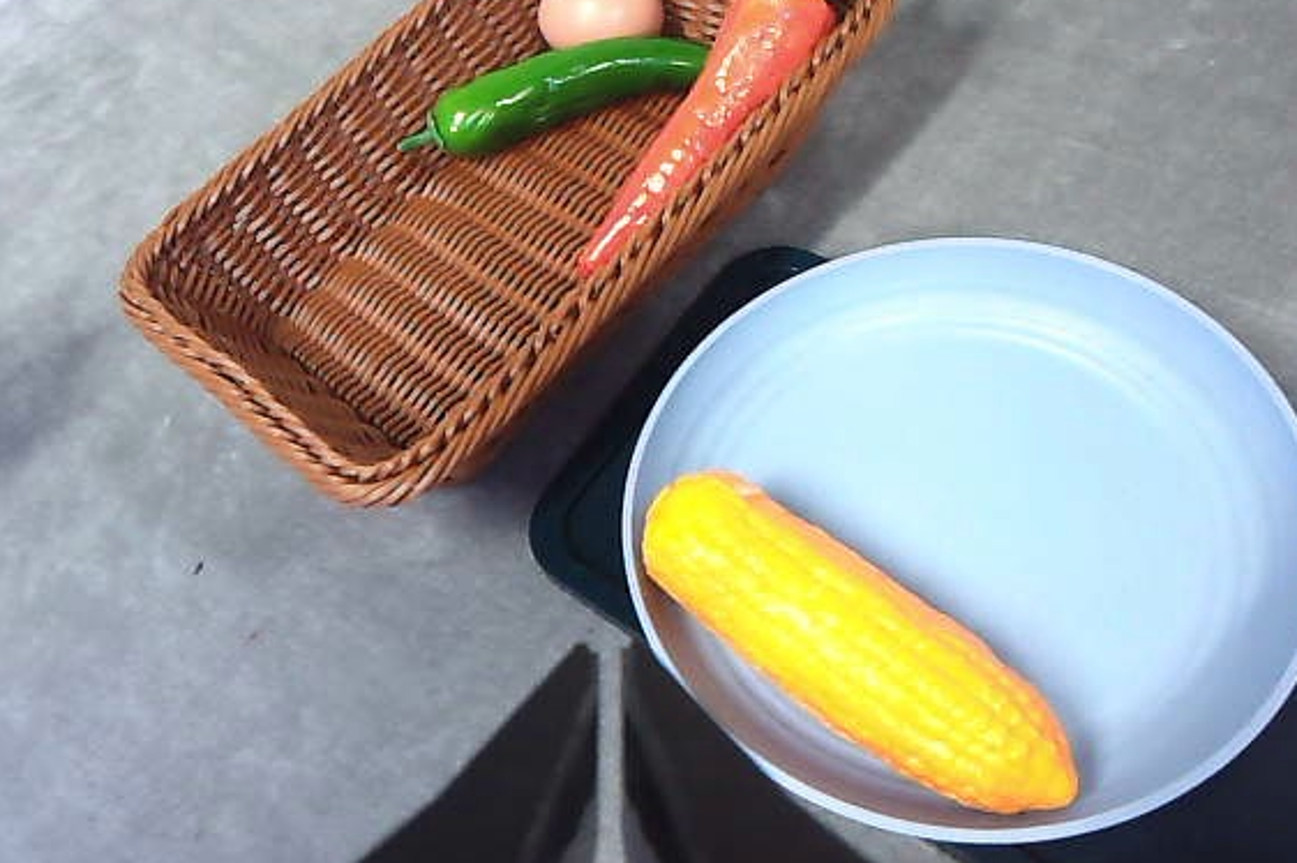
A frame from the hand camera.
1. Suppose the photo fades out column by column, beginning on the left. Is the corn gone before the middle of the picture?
no
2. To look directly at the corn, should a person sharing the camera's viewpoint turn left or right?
right
